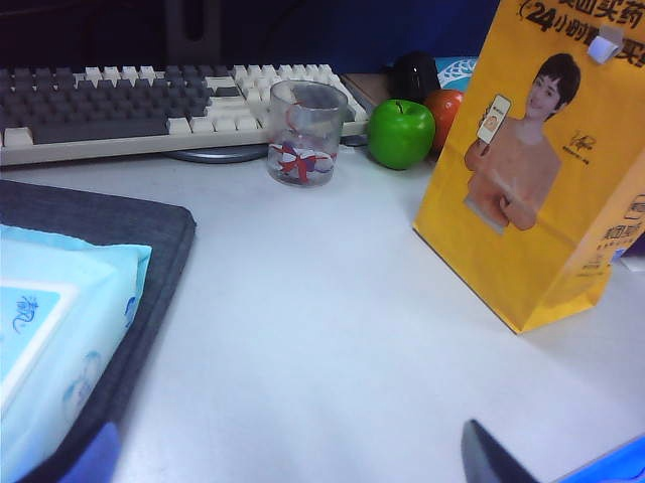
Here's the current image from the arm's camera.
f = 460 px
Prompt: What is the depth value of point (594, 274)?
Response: I'd say 34.4 cm.

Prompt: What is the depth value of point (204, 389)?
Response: I'd say 28.5 cm.

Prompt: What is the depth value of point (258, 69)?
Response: I'd say 59.1 cm.

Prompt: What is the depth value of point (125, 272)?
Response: I'd say 27.1 cm.

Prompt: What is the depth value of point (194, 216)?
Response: I'd say 42.3 cm.

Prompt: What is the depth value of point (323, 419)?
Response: I'd say 28.2 cm.

